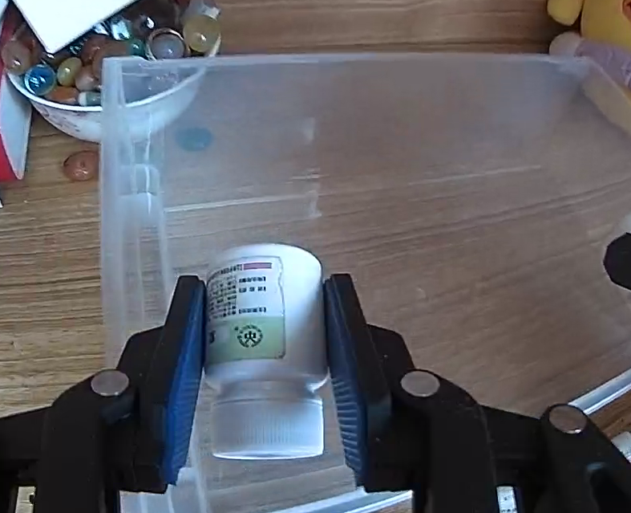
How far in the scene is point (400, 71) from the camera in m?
0.199

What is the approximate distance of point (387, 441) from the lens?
0.248 ft

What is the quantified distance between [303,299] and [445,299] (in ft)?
0.423

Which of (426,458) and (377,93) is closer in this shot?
(426,458)

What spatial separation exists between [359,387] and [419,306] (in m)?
0.142

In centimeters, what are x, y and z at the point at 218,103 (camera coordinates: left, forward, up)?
(3.9, 19.0, 6.2)

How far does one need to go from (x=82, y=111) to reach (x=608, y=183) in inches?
10.69

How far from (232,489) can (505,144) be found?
231 millimetres

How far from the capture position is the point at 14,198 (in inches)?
8.19

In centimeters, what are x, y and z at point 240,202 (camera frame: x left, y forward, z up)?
(3.5, 23.0, 2.5)

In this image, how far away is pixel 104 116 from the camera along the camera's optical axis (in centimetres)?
14.4

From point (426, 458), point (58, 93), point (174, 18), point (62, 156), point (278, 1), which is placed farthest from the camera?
point (278, 1)

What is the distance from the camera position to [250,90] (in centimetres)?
18.8

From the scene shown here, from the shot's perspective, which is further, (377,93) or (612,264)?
(377,93)

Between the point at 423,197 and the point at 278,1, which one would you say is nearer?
the point at 423,197

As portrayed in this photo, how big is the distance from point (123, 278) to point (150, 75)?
0.090m

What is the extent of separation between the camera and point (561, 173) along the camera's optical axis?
277mm

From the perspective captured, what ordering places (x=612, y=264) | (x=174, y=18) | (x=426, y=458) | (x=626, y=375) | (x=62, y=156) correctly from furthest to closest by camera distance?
(x=62, y=156) → (x=174, y=18) → (x=612, y=264) → (x=626, y=375) → (x=426, y=458)

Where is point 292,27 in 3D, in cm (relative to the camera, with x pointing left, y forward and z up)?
(1.3, 29.3, 14.7)

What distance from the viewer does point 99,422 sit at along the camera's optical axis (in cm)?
6.9

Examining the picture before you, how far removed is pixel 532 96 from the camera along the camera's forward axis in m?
0.241

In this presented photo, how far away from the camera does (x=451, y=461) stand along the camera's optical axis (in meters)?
0.064

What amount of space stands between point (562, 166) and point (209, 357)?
0.258 meters
